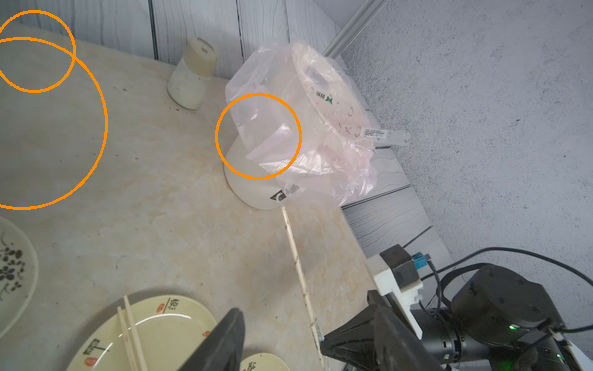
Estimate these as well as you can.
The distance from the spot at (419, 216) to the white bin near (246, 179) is 51.7 centimetres.
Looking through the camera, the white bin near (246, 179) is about 37.7 centimetres away.
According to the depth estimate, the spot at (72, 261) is 23.2 centimetres from the camera.
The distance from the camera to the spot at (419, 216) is 62.0 centimetres.
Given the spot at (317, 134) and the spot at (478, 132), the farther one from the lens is the spot at (478, 132).
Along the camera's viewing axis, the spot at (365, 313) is 25.3 centimetres out.
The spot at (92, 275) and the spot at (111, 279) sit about 1.9 centimetres from each other.
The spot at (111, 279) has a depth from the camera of 24.8 centimetres.
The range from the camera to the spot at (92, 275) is 23.8 centimetres.
